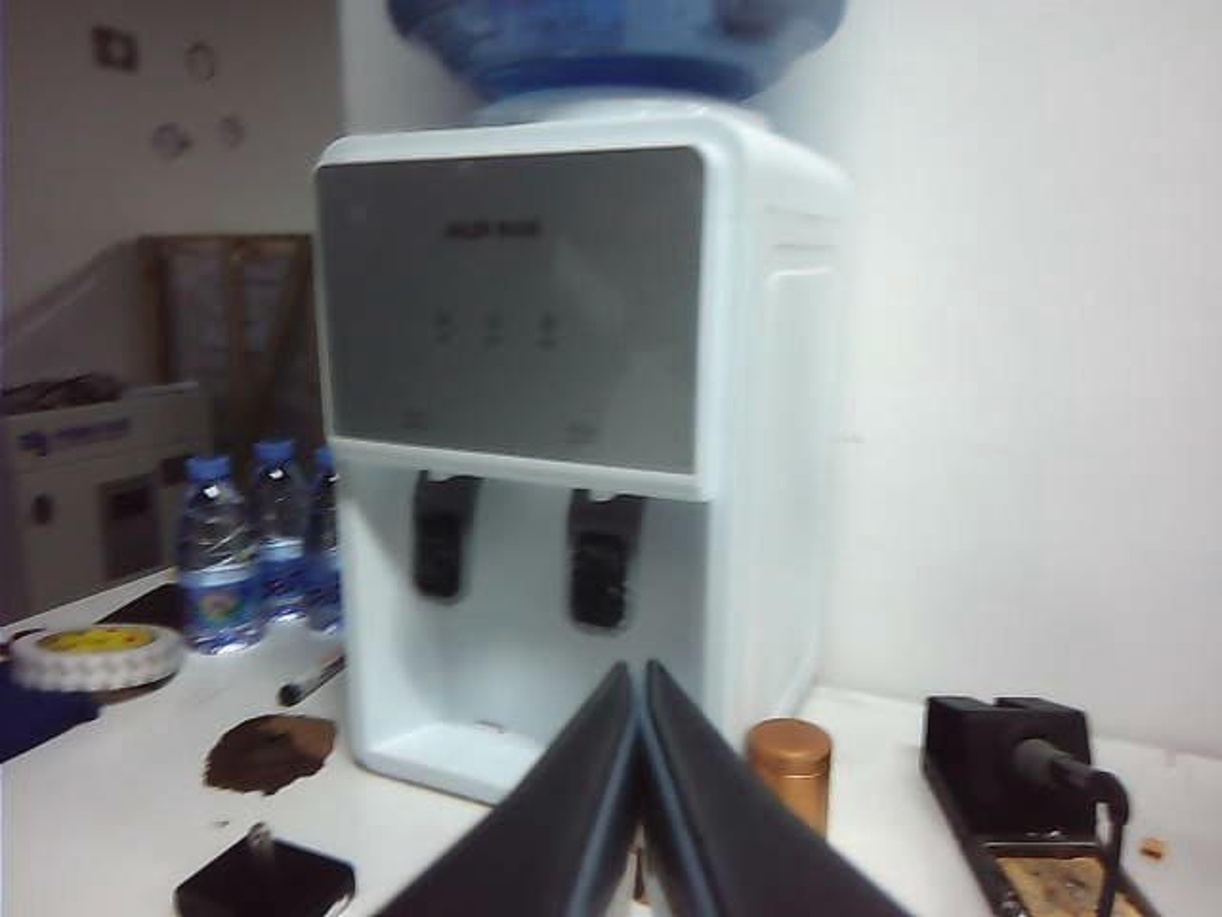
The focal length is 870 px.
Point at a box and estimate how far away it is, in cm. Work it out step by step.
Location: (264, 883)
Opposite edges: (199, 870), (354, 870)
Size in the image = 354 - 199 = 155 px
Actual size: about 7.9 cm
Distance = focal length * actual size / size in the image = 870 * 7.9 / 155 = 44.3 cm
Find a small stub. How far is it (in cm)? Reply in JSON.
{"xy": [258, 839], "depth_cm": 45.7}
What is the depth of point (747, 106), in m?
0.600
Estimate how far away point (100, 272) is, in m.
1.934
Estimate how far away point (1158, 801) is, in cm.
52.7
